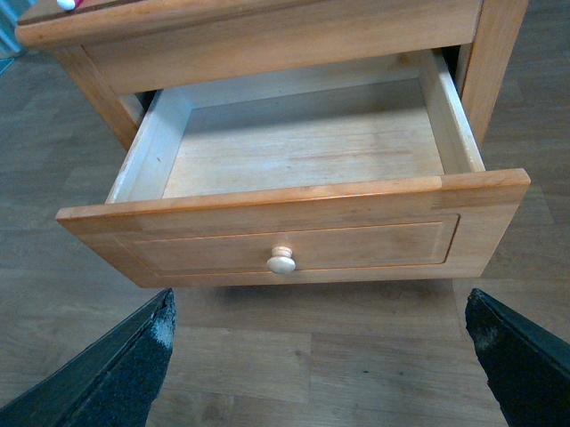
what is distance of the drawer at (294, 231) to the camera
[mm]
286 millimetres.
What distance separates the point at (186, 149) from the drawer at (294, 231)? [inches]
10.7 inches.
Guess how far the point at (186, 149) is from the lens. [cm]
49.0 centimetres.
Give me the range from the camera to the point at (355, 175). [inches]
16.0 inches.
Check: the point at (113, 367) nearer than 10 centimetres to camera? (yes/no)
Yes.
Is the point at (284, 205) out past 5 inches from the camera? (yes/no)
Yes.
